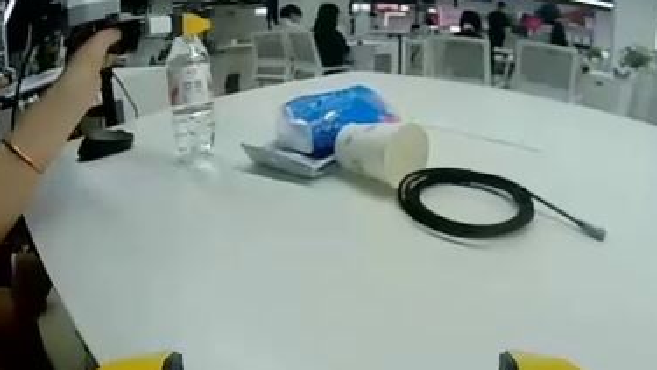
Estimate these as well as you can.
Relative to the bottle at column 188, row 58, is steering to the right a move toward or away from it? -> Away from
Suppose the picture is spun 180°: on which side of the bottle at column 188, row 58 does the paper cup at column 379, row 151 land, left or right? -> Left
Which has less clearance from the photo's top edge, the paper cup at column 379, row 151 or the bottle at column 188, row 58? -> The bottle
